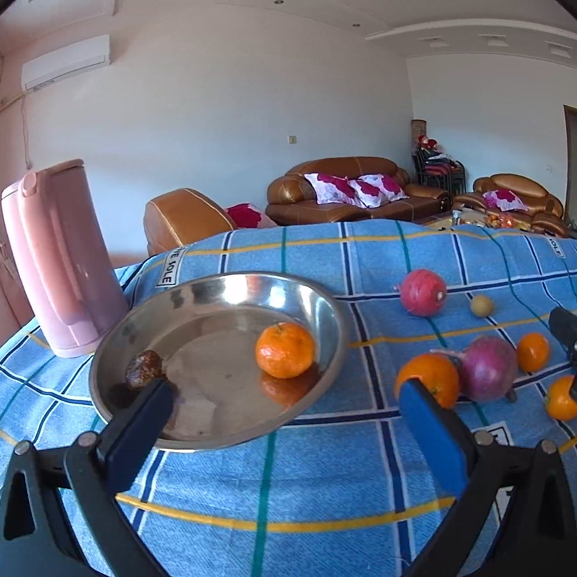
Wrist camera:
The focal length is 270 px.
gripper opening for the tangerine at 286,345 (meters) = 0.047
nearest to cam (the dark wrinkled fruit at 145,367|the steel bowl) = dark wrinkled fruit
